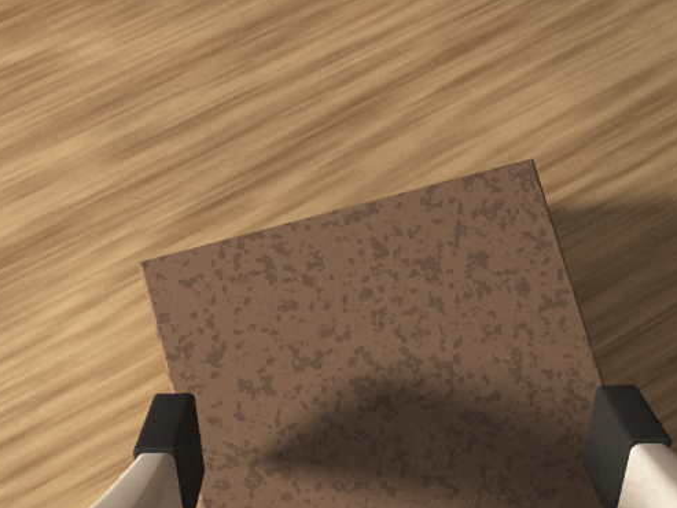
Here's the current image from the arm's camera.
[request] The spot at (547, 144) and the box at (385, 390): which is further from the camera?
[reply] spot at (547, 144)
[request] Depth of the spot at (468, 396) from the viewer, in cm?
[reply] 15
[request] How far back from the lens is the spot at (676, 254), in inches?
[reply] 9
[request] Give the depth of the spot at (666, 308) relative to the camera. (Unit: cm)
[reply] 23
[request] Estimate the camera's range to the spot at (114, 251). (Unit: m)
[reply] 0.21
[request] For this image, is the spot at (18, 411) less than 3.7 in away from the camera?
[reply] no
